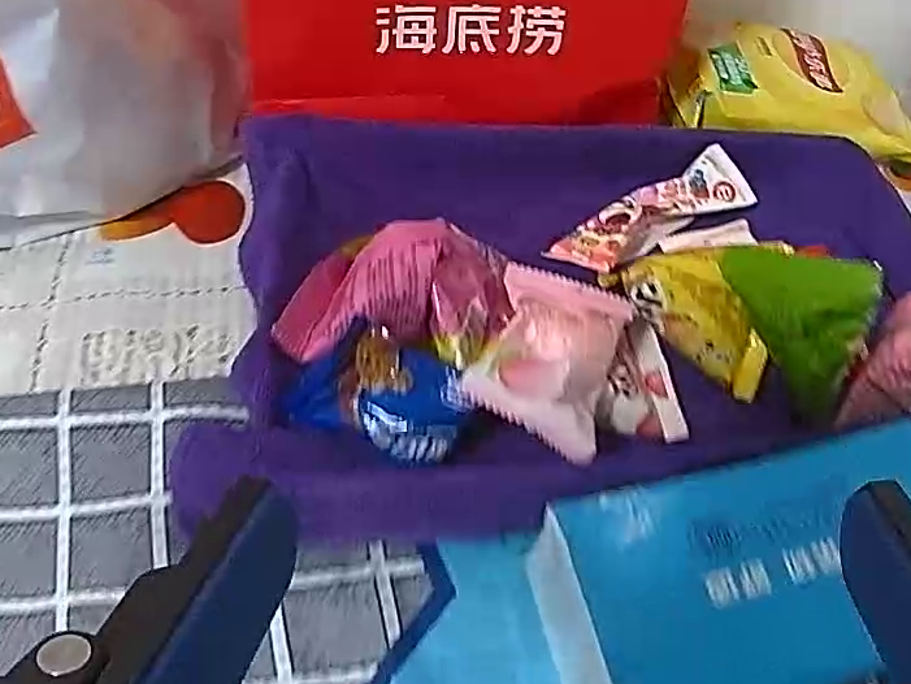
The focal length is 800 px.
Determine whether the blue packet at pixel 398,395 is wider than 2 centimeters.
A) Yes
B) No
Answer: A
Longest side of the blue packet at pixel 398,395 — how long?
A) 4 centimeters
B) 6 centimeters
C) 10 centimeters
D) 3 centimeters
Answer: B
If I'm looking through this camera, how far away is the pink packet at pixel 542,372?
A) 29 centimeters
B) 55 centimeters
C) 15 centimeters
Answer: A
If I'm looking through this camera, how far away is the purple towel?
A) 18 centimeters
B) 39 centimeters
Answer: B
